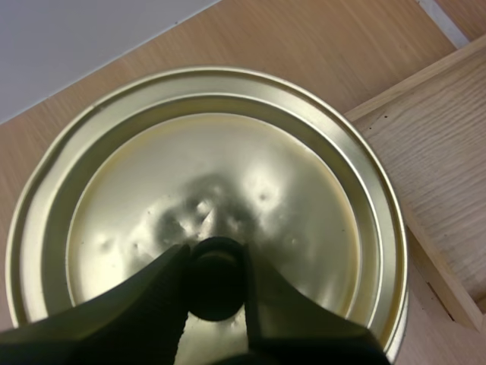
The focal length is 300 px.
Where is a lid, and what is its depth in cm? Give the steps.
Position in the image: (191, 155)
Edges: (25, 186), (402, 222)
Apparent span = √((402 - 25)² + (222 - 186)²) = 379 px
True span ≈ 17.1 cm
Distance from the camera = focal length · true span / apparent span = 300 · 17.1 / 379 = 13.5 cm
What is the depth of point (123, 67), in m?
0.254
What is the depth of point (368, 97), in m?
0.235
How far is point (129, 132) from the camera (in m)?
0.141
